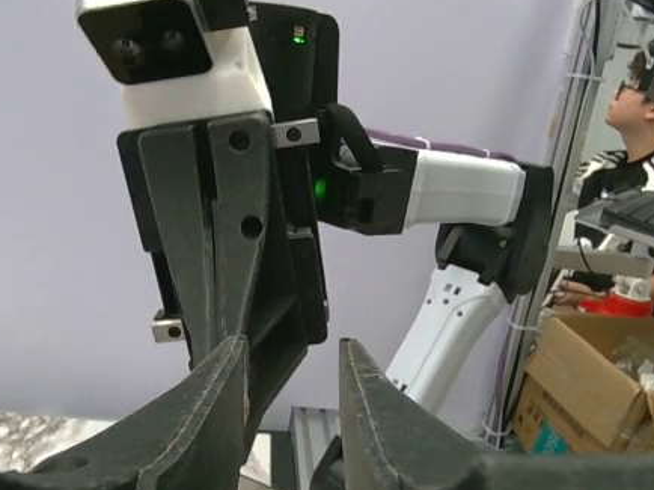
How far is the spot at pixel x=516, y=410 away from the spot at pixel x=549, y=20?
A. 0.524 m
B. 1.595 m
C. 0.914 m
A
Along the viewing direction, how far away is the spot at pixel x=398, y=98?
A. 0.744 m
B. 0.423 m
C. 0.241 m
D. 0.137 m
A
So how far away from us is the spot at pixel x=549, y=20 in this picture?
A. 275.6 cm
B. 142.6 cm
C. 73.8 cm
C
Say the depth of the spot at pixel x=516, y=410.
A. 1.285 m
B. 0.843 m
B
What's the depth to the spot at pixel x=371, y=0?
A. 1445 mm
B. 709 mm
B
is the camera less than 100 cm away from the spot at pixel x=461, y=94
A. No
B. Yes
B
